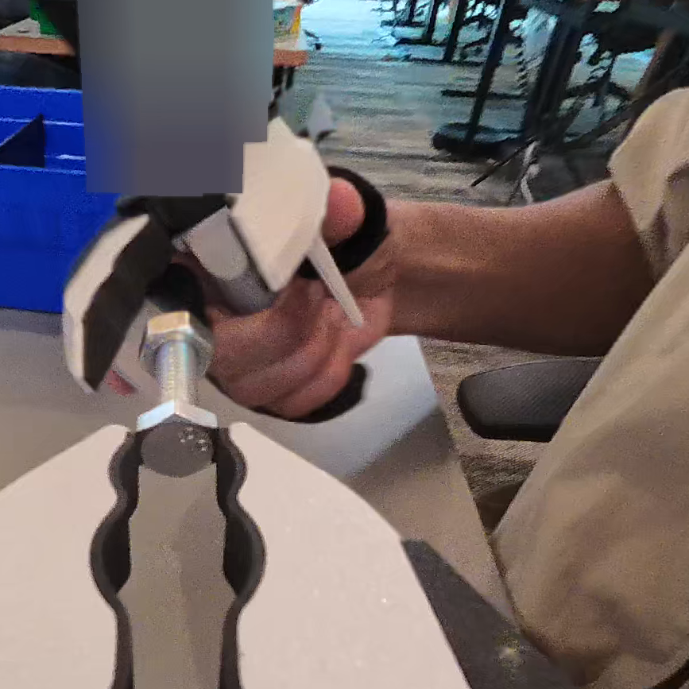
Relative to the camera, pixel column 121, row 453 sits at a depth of 4.2 inches.
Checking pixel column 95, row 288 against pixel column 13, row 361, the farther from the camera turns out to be pixel column 13, row 361.
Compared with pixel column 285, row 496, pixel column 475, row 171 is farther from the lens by 142.5 inches.
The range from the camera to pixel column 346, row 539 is 3.7 inches.
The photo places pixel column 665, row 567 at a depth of 10.7 inches.
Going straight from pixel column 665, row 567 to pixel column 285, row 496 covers 8.8 inches.
